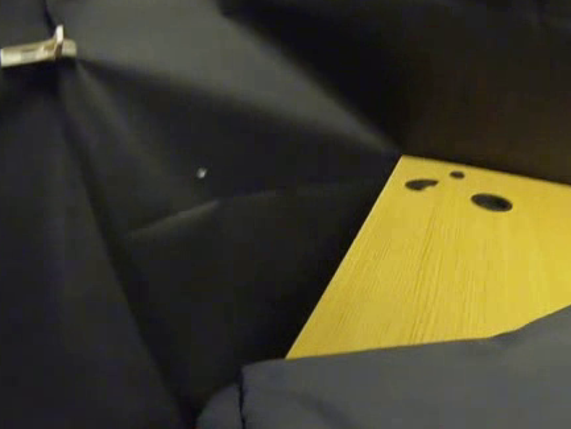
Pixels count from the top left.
point (294, 201) vs point (33, 197) farther: point (294, 201)
point (292, 209) vs point (52, 295) farther: point (292, 209)
depth to point (115, 391): 500 mm
